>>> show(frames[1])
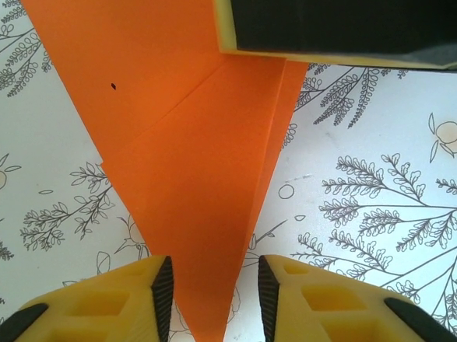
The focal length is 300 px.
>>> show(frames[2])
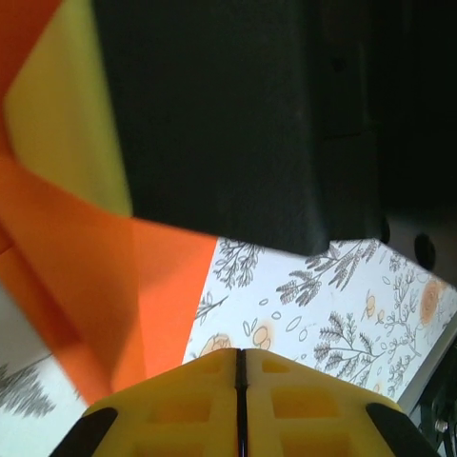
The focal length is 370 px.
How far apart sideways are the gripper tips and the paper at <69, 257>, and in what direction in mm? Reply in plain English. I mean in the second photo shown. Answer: Centering the tool tip on the paper at <69, 257> calls for a sideways translation of 46 mm to the left.
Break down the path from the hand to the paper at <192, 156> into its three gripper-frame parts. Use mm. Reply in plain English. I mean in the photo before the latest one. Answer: In the tool frame, the paper at <192, 156> is offset from the fingertips by 9 mm to the left, 21 mm up and 35 mm forward.
